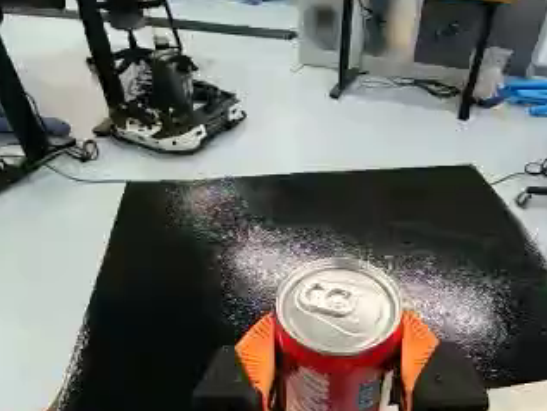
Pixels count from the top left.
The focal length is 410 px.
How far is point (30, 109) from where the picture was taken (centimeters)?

approximately 206.0 cm

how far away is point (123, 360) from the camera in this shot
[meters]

approximately 0.335 m

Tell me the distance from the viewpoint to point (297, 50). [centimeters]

approximately 374.5 cm

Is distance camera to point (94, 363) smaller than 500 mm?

yes

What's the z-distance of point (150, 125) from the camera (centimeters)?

approximately 227.0 cm

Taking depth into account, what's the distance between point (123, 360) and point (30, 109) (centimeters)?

approximately 203.4 cm

